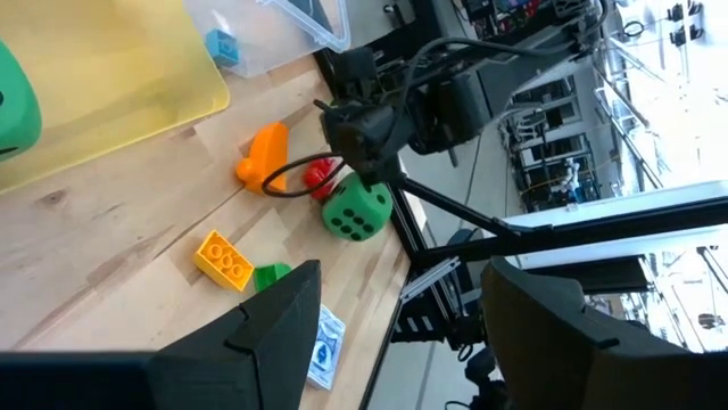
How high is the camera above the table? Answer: 32.8 centimetres.
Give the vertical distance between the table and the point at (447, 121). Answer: 24.0 centimetres.
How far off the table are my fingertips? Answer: 28.2 centimetres.
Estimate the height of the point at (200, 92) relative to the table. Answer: 3.9 centimetres.
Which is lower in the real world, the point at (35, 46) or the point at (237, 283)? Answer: The point at (35, 46).
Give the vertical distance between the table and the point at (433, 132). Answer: 22.1 centimetres.
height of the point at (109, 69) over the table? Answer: 0.0 centimetres.
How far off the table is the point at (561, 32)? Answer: 36.8 centimetres.
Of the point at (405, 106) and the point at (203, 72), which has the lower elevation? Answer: The point at (203, 72).
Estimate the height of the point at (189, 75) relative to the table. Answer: 3.6 centimetres.
